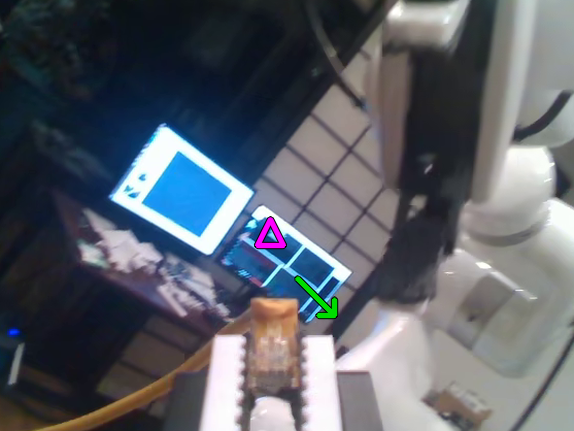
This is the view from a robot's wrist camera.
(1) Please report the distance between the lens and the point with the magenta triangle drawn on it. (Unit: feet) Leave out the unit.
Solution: 8.5
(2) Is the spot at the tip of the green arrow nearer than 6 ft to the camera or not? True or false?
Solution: False.
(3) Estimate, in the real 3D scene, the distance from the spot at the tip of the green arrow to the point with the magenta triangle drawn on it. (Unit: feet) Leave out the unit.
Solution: 2.5
